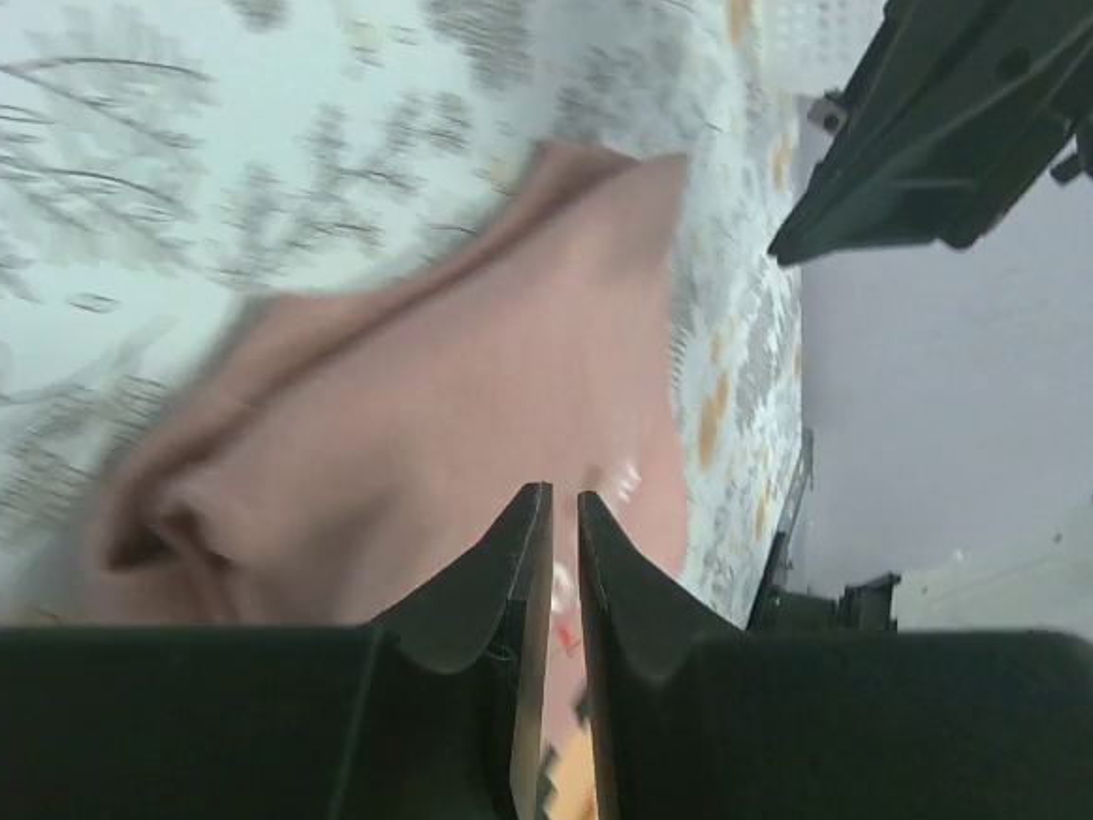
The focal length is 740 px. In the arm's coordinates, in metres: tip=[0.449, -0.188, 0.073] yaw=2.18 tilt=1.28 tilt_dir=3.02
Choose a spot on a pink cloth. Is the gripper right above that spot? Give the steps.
Pink cloth: at (362, 437)
Going straight down, the gripper lands at: (423, 486)
Gap right in the image: about -0.017 m
Gap up in the image: about 0.013 m
Image right, in the arm's axes = (cos(yaw), sin(yaw)) = (cos(2.18), sin(2.18)) = (-0.572, 0.820)
Image up, in the arm's axes = (-sin(yaw), cos(yaw)) = (-0.820, -0.572)
Move = gap right * image right + gap up * image up = -0.017 * (-0.572, 0.820) + 0.013 * (-0.820, -0.572) = (-0.001, -0.021) m
New position = tip + move = (0.449, -0.188) + (-0.001, -0.021) = (0.448, -0.209) m
Distance to move = sqrt((-0.001)^2 + (-0.021)^2) = 0.021 m
Lined up (within 0.02 m)? 0.021 >= 0.02, so no
